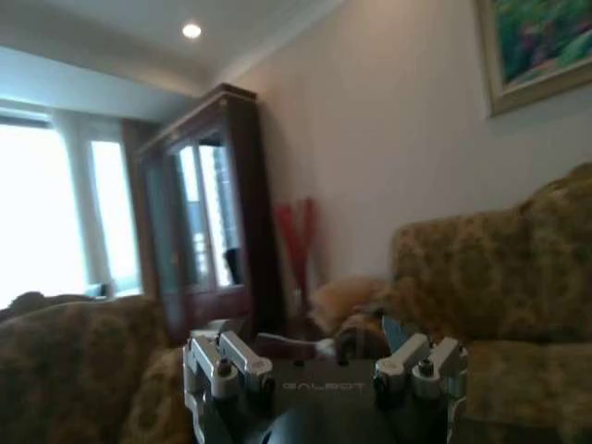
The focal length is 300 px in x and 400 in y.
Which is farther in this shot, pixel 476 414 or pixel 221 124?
pixel 221 124

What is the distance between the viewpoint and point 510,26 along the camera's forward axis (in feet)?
5.664

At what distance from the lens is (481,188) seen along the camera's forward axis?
1878 mm

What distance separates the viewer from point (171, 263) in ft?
10.718

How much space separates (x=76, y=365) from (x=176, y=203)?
6.584 feet

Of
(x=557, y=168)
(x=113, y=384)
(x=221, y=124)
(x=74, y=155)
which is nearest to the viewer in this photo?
(x=113, y=384)

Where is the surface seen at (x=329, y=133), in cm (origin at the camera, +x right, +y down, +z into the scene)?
(25.0, -57.6, 247.0)

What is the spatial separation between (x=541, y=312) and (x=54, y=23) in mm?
3510

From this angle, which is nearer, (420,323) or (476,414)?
(476,414)

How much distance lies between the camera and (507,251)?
1.564 meters

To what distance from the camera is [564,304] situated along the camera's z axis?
1406 mm

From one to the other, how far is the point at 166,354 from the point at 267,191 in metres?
1.659

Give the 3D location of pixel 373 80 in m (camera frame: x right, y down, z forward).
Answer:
(0.549, -0.815, 2.229)

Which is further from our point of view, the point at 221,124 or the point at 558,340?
the point at 221,124

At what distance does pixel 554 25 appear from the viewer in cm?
162.6

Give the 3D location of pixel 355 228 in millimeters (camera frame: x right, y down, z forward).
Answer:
(447, 4, 2389)

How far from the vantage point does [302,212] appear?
259.6 cm

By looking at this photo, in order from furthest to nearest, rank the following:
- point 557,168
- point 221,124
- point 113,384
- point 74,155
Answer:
1. point 74,155
2. point 221,124
3. point 557,168
4. point 113,384

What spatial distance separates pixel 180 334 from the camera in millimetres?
3214

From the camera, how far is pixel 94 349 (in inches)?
52.77

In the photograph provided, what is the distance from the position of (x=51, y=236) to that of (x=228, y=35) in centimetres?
233.2

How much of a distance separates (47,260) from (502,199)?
154.54 inches

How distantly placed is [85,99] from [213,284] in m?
1.791
